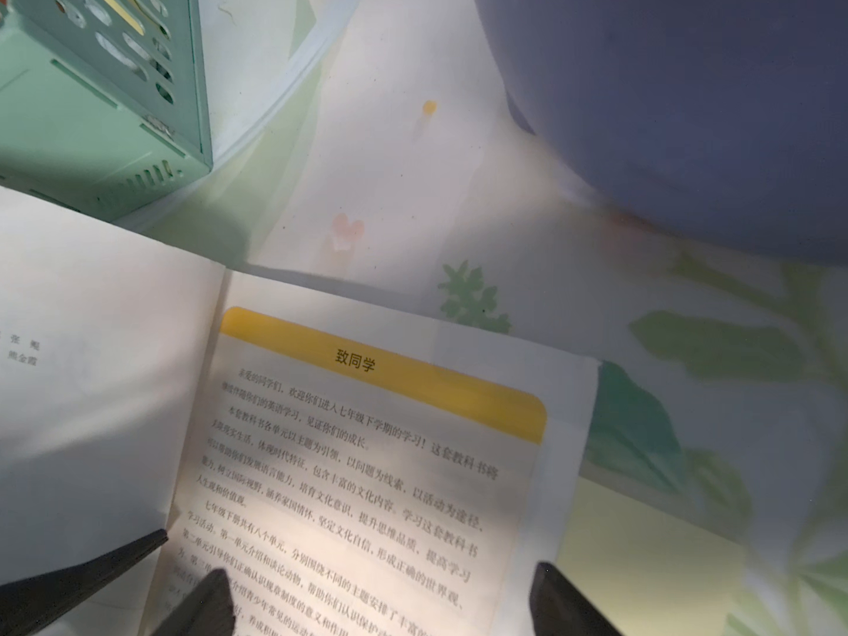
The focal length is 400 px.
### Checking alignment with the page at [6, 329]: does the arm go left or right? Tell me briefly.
The page at [6, 329]? left.

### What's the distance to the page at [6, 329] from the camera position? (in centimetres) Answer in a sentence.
I'd say 15.1 cm.

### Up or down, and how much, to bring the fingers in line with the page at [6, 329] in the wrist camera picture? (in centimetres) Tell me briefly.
Approximately 2.8 cm up.

